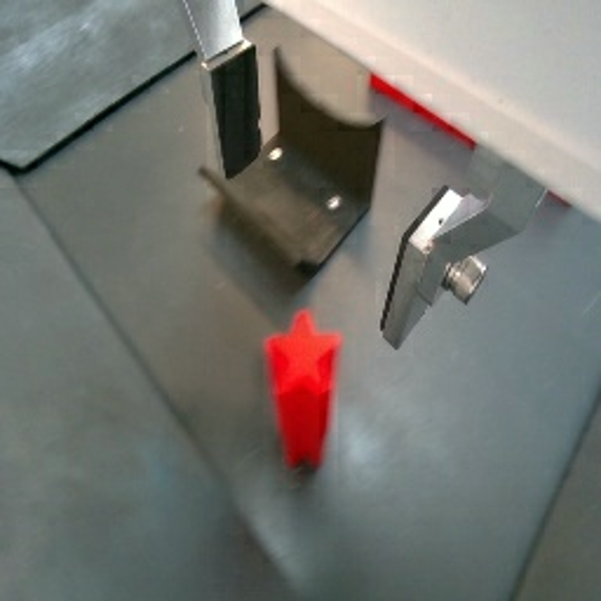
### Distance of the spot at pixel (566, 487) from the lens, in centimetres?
about 23.3 cm

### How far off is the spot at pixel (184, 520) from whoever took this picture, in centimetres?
about 20.8 cm

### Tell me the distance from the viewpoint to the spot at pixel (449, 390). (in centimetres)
about 27.0 cm

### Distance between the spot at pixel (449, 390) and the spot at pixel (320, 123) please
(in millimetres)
about 203 mm

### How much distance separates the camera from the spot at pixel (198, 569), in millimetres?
about 192 mm

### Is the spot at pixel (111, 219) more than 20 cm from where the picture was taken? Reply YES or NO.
YES

